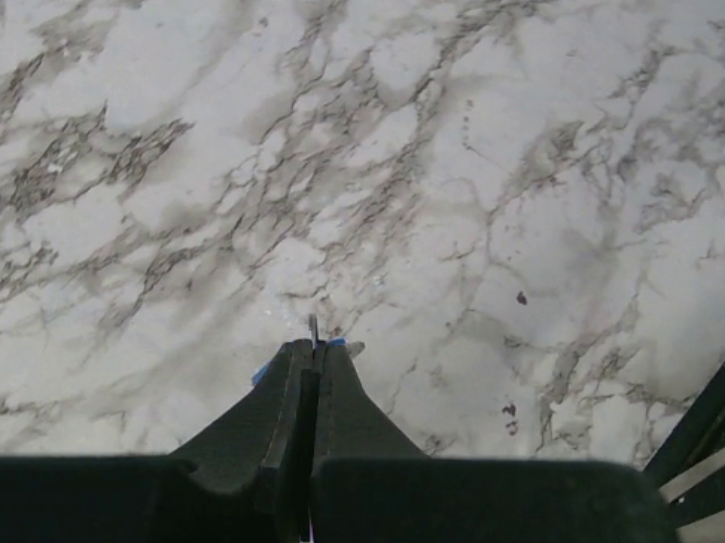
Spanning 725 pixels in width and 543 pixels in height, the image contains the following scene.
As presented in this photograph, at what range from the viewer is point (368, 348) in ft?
1.222

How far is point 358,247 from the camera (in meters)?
0.393

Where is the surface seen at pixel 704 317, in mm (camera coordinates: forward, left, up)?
(452, -262, -35)

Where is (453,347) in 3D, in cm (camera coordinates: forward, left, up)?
(38.8, -6.0, -5.0)

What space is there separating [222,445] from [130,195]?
1.044 feet

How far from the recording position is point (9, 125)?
35.8 cm

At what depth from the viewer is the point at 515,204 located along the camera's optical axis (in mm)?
438

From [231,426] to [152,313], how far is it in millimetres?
275

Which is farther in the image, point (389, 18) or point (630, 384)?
point (389, 18)

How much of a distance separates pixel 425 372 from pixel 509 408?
0.062 m

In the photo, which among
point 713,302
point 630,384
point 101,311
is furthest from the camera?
point 713,302

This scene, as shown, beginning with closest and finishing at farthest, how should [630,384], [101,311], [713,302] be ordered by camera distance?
1. [101,311]
2. [630,384]
3. [713,302]

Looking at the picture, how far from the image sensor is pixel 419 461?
0.034m

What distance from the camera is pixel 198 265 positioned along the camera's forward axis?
1.185ft

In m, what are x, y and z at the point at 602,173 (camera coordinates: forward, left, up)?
(0.469, -0.190, 0.078)

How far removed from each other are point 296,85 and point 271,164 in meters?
0.068

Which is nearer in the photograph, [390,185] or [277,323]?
[277,323]

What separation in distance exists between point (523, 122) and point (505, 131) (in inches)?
0.79

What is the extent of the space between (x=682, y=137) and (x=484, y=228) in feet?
0.720

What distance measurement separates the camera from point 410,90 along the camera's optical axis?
446mm

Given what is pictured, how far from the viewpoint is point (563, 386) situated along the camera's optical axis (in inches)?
15.79

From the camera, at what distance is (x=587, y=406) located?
40.0 cm

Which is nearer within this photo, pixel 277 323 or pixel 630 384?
pixel 277 323
